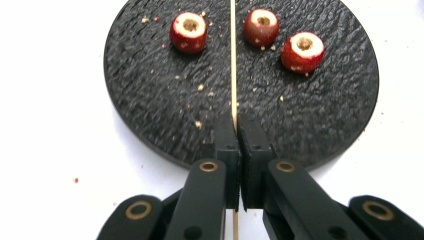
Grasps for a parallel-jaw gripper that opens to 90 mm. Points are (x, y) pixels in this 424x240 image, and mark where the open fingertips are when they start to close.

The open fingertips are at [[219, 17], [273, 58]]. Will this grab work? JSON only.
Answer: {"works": false, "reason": "misses"}

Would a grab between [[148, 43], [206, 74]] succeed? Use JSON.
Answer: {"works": false, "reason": "slips"}

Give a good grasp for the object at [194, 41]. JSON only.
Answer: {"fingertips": [[156, 42], [219, 40]]}

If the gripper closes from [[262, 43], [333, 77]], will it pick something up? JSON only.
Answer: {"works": false, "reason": "blocked"}

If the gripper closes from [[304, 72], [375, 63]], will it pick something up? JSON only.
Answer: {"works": false, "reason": "finger_hits_object"}

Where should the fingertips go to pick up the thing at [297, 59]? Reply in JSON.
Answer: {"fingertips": [[264, 63], [329, 58]]}

